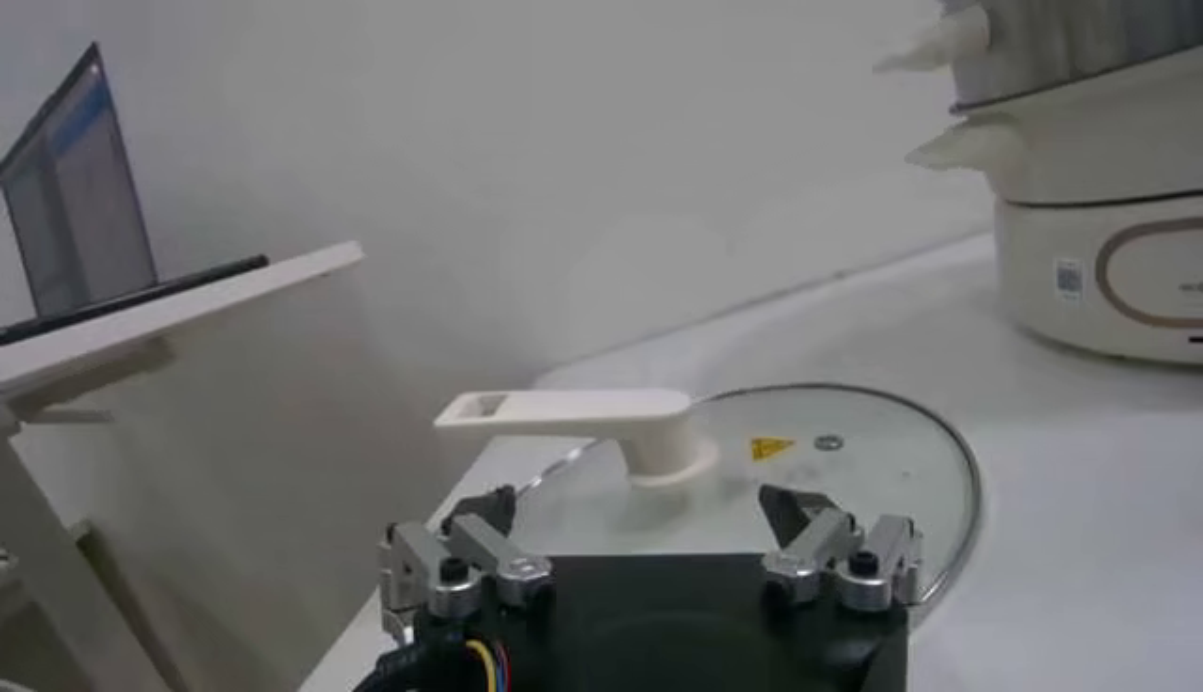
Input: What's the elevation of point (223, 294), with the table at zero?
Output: 20.5 centimeters.
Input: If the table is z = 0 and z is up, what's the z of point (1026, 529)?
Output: 0.0 centimeters.
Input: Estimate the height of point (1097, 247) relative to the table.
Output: 7.3 centimeters.
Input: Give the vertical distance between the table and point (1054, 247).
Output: 7.1 centimeters.
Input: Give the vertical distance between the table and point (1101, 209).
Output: 9.0 centimeters.
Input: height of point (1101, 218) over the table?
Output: 8.6 centimeters.
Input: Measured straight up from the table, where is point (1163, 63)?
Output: 14.8 centimeters.
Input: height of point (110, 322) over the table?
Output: 21.1 centimeters.
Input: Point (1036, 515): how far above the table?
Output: 0.0 centimeters.
